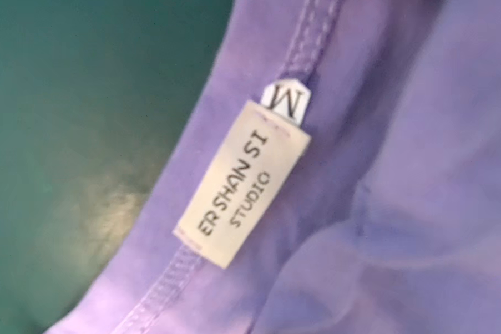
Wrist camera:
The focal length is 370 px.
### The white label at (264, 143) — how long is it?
3.9 centimetres

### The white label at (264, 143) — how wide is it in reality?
1.7 centimetres

